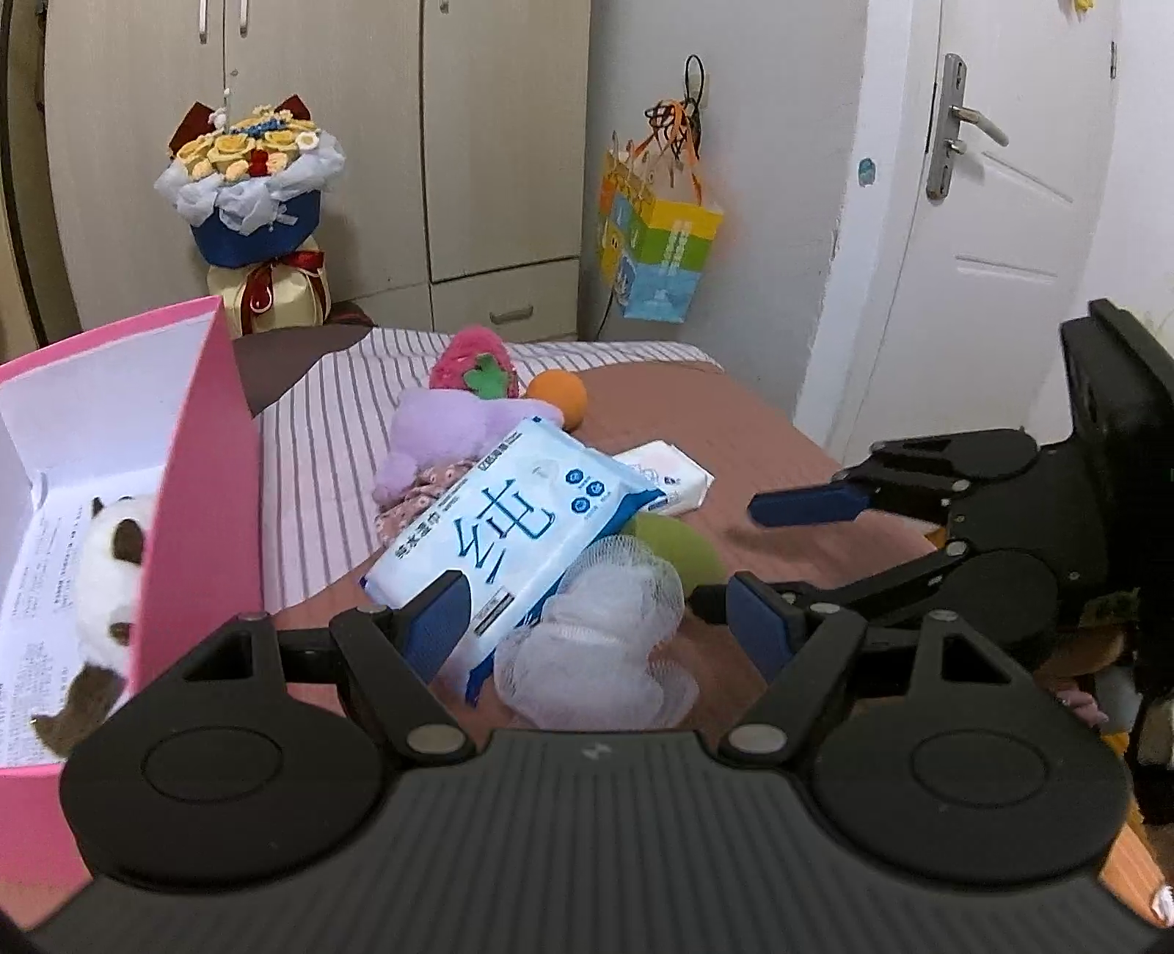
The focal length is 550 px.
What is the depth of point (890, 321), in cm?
70.6
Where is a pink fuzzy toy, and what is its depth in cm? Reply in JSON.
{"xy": [470, 343], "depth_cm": 33.8}
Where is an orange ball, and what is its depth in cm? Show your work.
Position in the image: (560, 389)
Edges: (538, 373), (584, 414)
Size in the image = sqrt((584 - 538)^2 + (414 - 373)^2) = 62 px
Physical size ≈ 3.9 cm
Distance = focal length * physical size / size in the image = 550 * 3.9 / 62 = 34.6 cm
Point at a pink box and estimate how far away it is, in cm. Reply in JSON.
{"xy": [140, 405], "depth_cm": 26.5}
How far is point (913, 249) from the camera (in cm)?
64.4
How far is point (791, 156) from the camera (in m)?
0.610
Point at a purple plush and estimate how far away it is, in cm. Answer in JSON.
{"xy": [434, 428], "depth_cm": 29.2}
